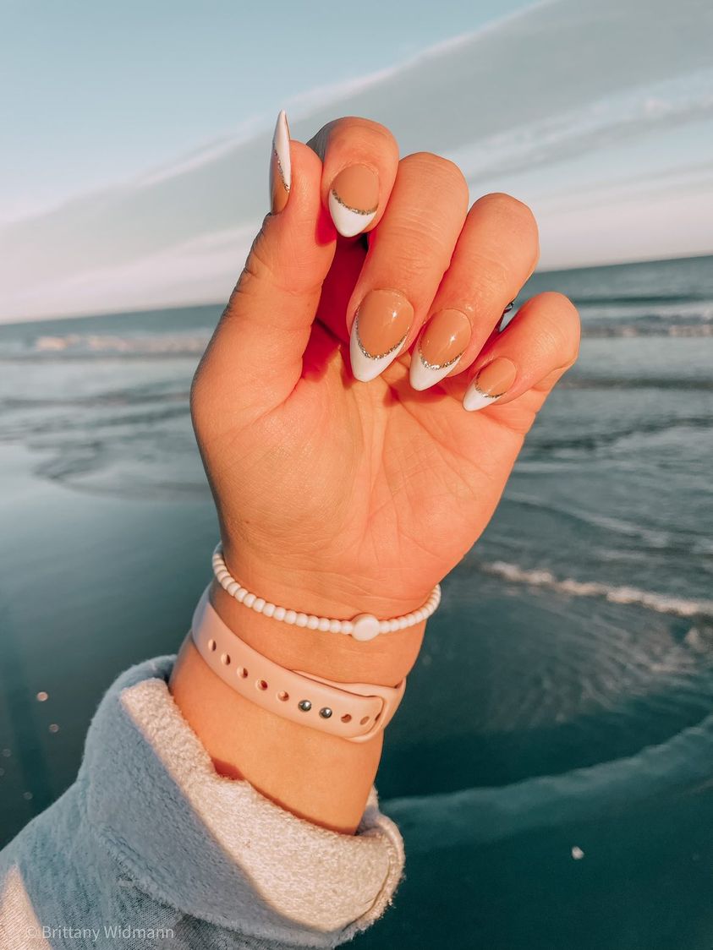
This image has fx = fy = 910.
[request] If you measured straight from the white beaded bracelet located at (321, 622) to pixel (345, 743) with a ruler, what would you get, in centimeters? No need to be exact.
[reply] 3 cm.
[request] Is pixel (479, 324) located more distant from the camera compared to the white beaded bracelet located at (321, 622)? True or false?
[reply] False.
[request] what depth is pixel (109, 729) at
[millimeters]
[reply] 240 mm.
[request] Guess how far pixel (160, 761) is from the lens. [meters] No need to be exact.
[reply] 0.23 m.
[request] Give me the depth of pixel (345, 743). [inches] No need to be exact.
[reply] 10 in.
